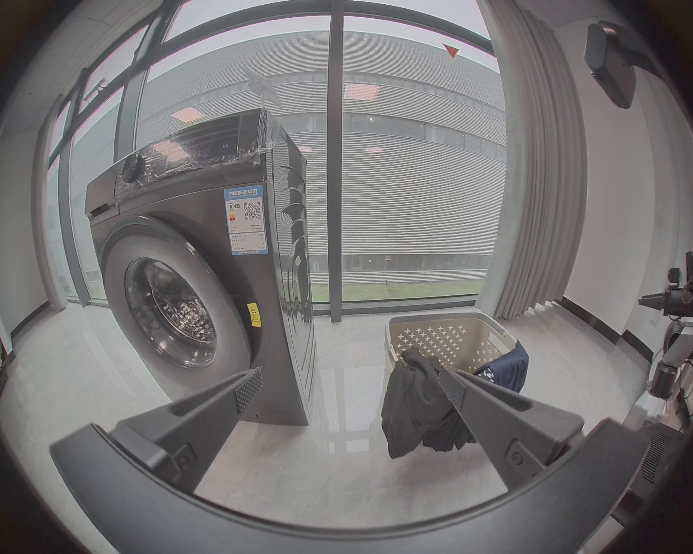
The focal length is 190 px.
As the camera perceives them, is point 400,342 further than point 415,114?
No

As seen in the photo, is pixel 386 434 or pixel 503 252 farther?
pixel 503 252

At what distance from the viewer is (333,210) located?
2.872ft

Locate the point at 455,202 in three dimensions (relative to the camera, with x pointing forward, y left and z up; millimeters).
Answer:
(1038, -693, 468)

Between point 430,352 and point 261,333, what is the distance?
56.5 centimetres

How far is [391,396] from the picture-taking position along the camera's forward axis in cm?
36.5

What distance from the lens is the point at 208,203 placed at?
9.91 inches

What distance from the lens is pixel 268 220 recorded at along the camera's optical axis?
0.901ft

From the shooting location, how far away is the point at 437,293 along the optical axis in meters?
1.288

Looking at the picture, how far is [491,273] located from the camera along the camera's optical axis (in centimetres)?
102.4

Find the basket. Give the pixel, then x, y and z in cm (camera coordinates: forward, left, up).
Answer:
(454, 338), at (59.4, -38.8, -22.0)

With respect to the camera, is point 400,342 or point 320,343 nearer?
point 400,342

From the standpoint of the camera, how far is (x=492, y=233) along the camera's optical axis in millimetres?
1128

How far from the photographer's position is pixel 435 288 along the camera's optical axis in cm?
127.0

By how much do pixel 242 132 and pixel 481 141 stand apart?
1382mm

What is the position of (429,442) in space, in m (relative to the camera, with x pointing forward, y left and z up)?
(0.404, -0.241, -0.480)

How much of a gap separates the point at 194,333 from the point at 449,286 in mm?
1459

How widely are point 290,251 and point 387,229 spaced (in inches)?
31.80
